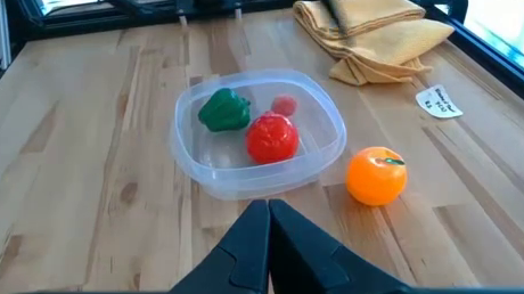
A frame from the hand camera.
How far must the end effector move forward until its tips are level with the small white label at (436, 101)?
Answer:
About 14.0 in, forward only.
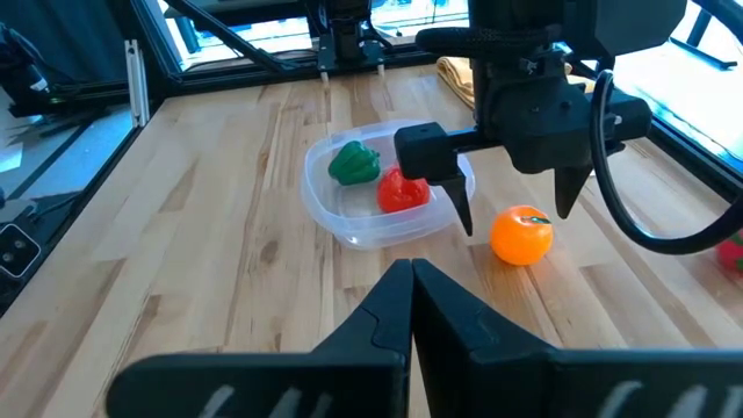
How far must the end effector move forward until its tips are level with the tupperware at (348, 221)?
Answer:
About 9.5 in, forward only.
